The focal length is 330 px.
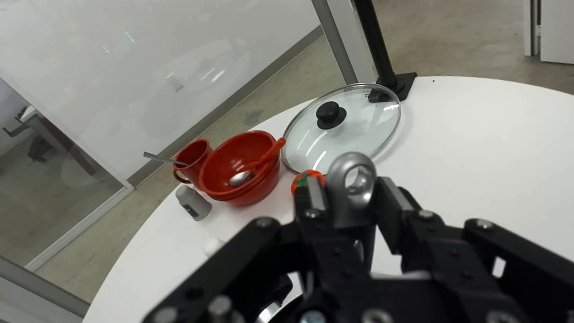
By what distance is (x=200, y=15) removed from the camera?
8.139 ft

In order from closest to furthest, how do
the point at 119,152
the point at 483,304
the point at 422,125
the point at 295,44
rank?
the point at 483,304
the point at 422,125
the point at 119,152
the point at 295,44

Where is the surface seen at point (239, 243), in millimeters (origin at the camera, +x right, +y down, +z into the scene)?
(-15, 27, 109)

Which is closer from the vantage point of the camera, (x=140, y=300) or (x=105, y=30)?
(x=140, y=300)

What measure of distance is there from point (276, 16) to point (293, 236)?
9.703ft

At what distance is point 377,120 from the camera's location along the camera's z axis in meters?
0.636

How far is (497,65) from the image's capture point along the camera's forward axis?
1.864 meters

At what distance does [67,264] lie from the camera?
2.415 m

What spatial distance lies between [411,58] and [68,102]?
2.394 metres

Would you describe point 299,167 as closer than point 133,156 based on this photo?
Yes

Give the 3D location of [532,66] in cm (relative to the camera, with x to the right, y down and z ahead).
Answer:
(129.3, -50.0, 173.8)

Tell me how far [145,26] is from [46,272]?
1961 mm

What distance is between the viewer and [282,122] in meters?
0.812

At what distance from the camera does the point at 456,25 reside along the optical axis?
7.720 feet

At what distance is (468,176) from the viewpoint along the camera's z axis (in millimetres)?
458

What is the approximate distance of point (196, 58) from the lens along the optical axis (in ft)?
8.494

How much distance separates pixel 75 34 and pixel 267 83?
1.492 meters
